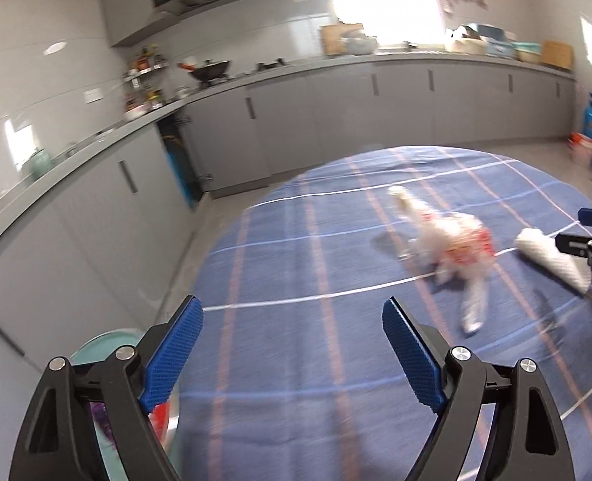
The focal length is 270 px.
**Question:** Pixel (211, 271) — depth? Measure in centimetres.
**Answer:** It's roughly 29.4 centimetres from the lens.

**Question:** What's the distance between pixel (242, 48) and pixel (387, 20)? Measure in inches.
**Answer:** Roughly 48.6 inches.

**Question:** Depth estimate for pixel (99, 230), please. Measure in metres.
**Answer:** Its depth is about 0.725 metres.

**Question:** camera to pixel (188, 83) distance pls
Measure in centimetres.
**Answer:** Somewhere near 182.5 centimetres.

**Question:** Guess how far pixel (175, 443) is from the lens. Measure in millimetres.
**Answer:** Its depth is about 142 millimetres.

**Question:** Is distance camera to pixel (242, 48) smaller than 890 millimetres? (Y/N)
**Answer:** N

